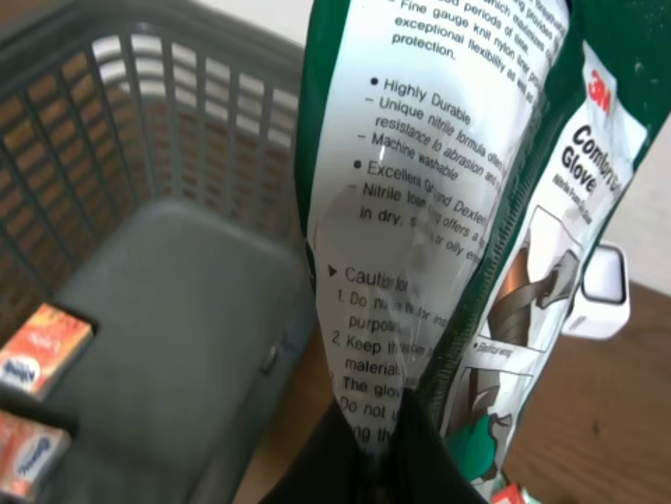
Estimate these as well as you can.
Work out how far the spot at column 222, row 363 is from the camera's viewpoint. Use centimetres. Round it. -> 49 cm.
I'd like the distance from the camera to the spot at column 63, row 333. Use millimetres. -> 451 mm.
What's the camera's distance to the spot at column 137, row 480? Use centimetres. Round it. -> 42 cm.
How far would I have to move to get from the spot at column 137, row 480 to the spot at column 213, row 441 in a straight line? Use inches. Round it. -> 3 in.
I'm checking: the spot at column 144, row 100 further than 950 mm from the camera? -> Nope.
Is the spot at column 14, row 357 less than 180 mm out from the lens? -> Nope.
